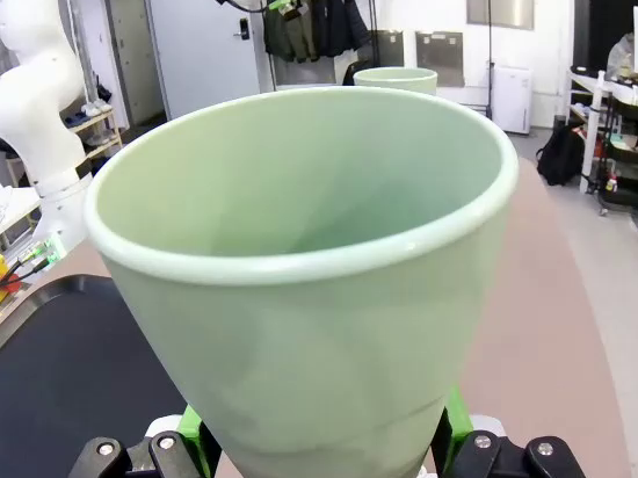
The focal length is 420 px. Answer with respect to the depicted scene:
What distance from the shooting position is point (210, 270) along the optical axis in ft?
0.164

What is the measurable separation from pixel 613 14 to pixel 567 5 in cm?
49.3

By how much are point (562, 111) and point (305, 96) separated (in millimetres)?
4022

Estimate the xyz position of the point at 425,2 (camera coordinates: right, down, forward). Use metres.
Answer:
(0.917, -2.072, 3.209)

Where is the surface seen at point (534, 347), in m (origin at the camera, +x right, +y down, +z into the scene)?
(0.164, 0.081, 0.285)

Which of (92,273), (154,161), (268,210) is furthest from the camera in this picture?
(92,273)

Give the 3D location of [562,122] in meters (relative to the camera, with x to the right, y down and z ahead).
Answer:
(1.733, -0.856, 2.597)

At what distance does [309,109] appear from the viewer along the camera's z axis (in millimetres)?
112

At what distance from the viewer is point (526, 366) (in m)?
0.271

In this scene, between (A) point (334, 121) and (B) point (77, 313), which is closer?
(A) point (334, 121)

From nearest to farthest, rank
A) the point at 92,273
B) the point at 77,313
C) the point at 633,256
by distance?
the point at 77,313 → the point at 92,273 → the point at 633,256

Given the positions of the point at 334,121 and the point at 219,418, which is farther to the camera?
the point at 334,121

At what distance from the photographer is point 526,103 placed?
3.273 meters

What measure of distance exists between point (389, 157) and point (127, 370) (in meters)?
0.283

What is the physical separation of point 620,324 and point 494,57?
2813 mm

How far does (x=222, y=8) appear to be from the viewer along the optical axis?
3435mm

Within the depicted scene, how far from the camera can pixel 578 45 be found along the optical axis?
3036 millimetres

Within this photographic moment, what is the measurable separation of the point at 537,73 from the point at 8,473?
13.502ft

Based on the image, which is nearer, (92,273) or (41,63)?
(92,273)

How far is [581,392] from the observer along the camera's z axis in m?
0.241

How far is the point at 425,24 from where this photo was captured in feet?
10.882

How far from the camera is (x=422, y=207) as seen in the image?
0.106 m

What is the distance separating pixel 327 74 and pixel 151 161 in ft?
13.244
